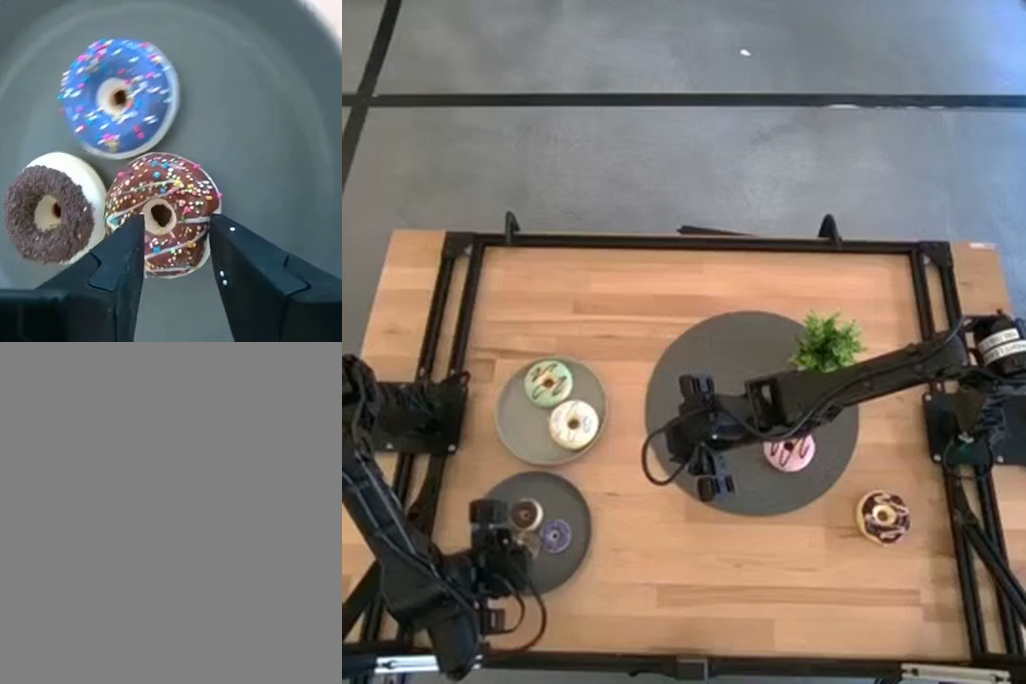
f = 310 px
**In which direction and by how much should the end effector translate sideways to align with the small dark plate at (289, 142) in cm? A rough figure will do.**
right by 5

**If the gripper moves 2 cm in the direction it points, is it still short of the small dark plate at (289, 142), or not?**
yes

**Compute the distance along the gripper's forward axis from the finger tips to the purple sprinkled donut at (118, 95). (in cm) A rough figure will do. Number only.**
3

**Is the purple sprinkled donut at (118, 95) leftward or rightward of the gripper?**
left

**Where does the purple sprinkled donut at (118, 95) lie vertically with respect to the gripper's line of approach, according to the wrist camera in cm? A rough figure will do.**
up by 4

